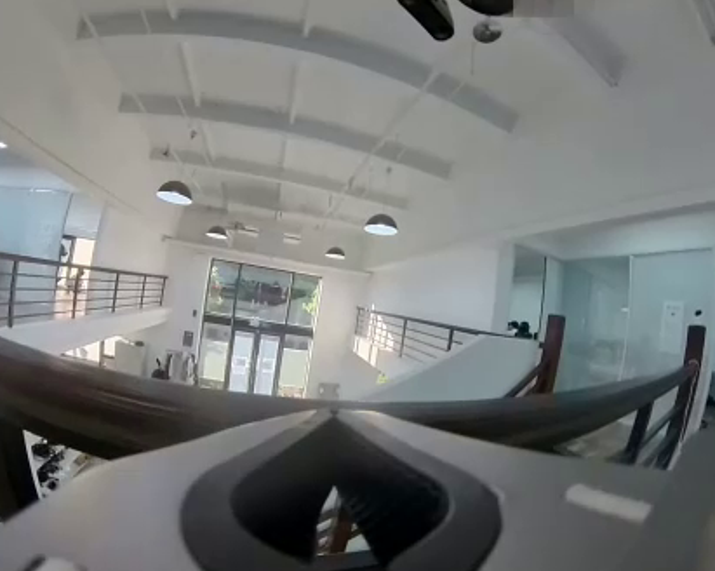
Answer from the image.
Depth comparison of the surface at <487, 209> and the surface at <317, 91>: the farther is the surface at <487, 209>.
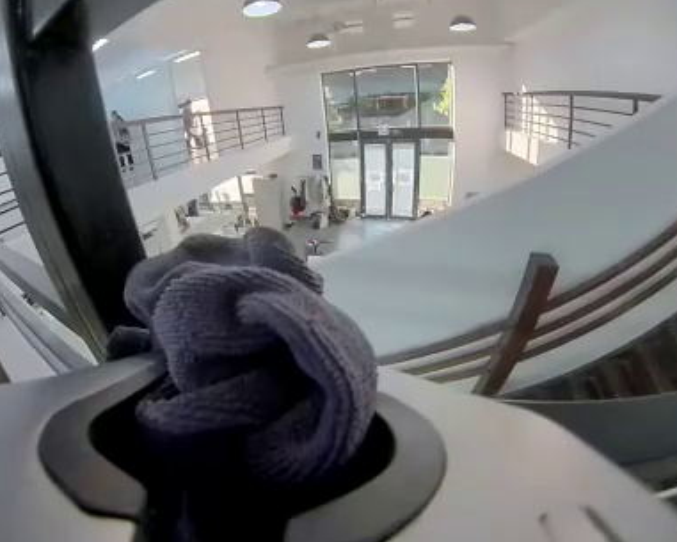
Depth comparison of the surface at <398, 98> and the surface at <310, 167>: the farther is the surface at <310, 167>.
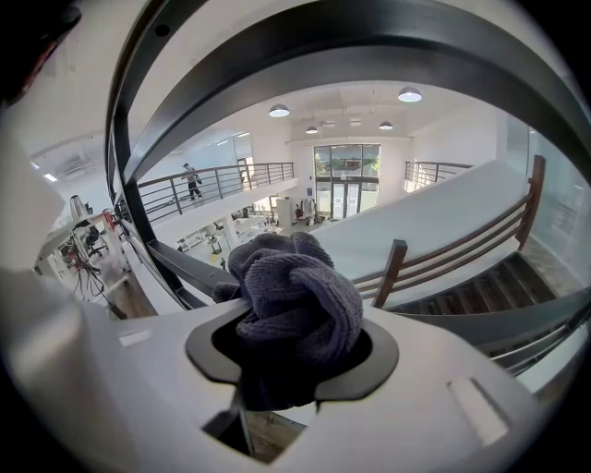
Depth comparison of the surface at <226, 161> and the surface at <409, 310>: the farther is the surface at <226, 161>.
